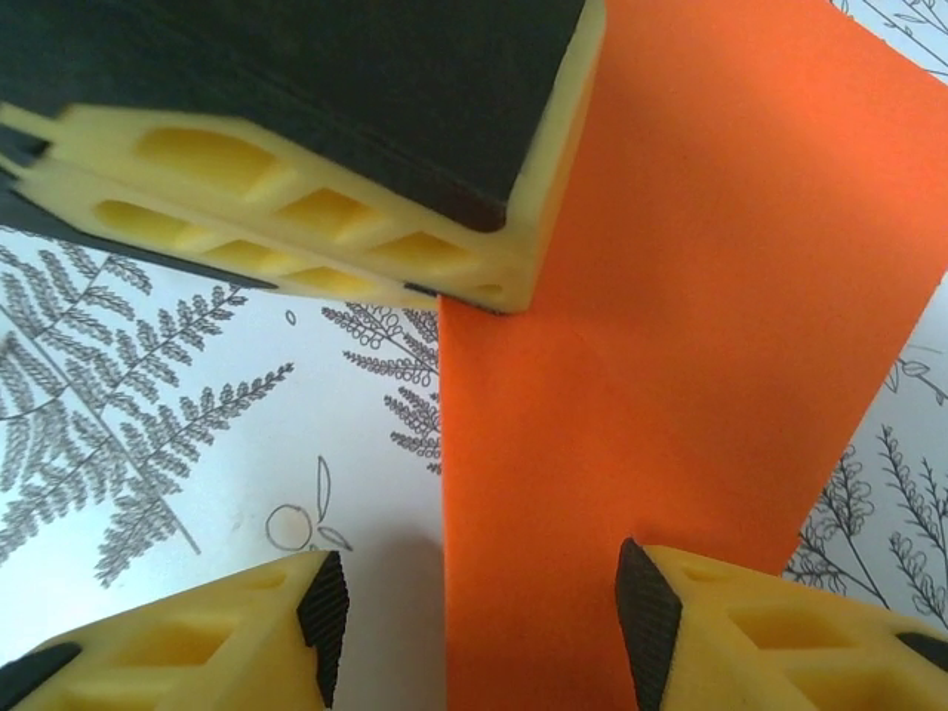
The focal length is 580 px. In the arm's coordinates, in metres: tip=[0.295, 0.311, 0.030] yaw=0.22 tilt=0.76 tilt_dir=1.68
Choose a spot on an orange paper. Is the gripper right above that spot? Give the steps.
Orange paper: pixel (745, 262)
Spot straight below the gripper: (479, 572)
Gap right in the picture: about 0.059 m
Gap up in the picture: about 0.061 m
Picture right, in the arm's axes = (cos(yaw), sin(yaw)) = (cos(0.22), sin(0.22)) = (0.976, 0.218)
Picture up, in the arm's axes = (-sin(yaw), cos(yaw)) = (-0.218, 0.976)
Move = gap right * picture right + gap up * picture up = 0.059 * (0.976, 0.218) + 0.061 * (-0.218, 0.976) = (0.044, 0.072) m
Target = tip + move = (0.295, 0.311) + (0.044, 0.072) = (0.339, 0.383) m
Distance to move = sqrt(0.044^2 + 0.072^2) = 0.084 m
Lined up (within 0.02 m)? 0.084 >= 0.02, so no
